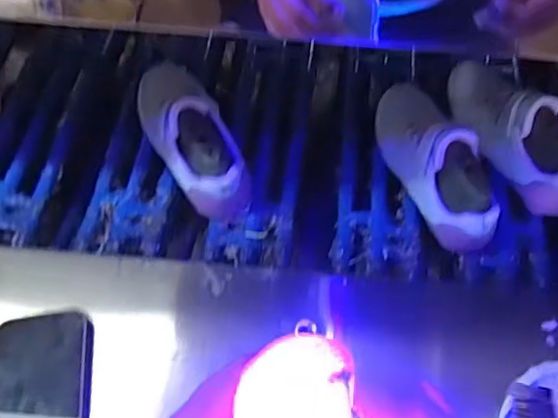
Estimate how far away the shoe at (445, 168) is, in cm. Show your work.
Opposite edges: (388, 88), (489, 242)
True span across the view ≈ 21.0 cm
Span in pixels = √((489 - 388)² + (242 - 88)²) = 184 px
Focal length ≈ 580 px
Distance = focal length · true span / span in pixels = 580 · 21.0 / 184 = 66.2 cm
